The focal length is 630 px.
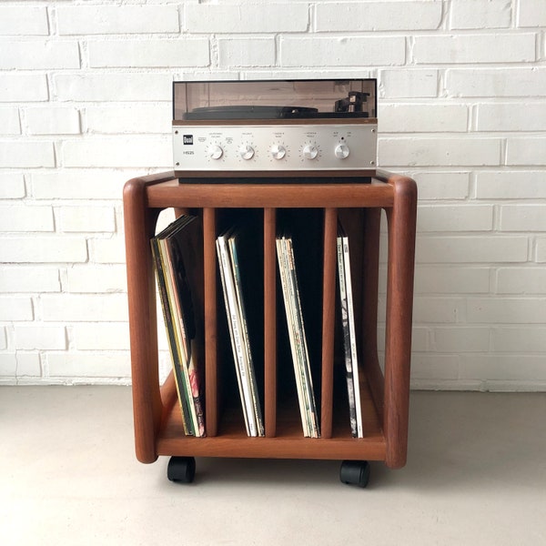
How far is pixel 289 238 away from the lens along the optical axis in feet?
3.39

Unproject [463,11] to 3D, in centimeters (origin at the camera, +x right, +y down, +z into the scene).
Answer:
(42, -58, 141)

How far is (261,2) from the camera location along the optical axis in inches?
55.7

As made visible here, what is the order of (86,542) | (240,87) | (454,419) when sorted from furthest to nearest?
(454,419), (240,87), (86,542)

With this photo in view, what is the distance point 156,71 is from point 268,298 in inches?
27.7

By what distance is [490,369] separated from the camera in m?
1.56

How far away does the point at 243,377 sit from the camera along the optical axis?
108 centimetres

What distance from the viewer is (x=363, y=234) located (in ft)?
4.72

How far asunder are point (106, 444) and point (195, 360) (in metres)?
0.33

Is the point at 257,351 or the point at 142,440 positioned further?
the point at 257,351

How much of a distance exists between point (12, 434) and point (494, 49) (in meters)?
1.34

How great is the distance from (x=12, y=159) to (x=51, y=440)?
67cm

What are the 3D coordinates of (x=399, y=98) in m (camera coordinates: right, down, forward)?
(0.29, -0.40, 1.45)

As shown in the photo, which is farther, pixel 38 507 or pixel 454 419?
pixel 454 419

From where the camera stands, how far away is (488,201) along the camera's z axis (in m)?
1.48

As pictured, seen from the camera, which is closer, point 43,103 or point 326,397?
point 326,397

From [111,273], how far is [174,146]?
1.92ft

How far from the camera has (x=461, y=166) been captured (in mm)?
1472

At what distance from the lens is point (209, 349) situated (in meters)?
1.07

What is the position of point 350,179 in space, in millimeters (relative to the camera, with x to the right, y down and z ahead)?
(131, -157, 1064)

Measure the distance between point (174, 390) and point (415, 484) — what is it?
0.50 m

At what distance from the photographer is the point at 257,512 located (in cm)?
104

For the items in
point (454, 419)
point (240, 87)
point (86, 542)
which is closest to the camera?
point (86, 542)
